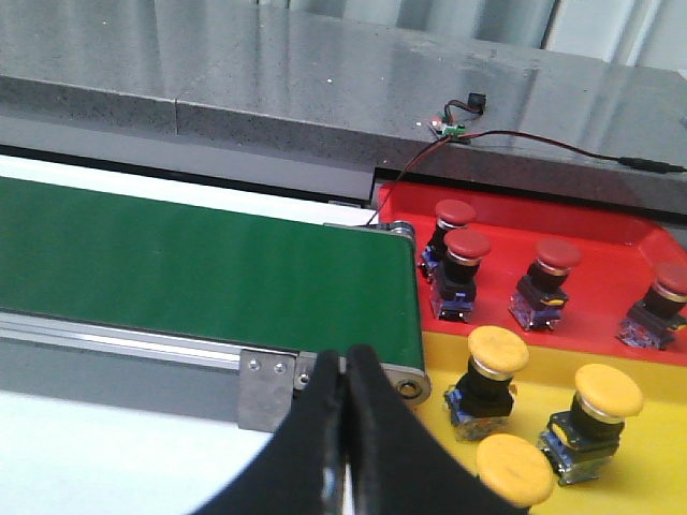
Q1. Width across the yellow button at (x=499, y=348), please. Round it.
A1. 0.04 m

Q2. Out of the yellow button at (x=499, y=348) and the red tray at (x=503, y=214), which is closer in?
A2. The yellow button

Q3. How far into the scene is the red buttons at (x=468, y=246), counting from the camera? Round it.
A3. 0.42 m

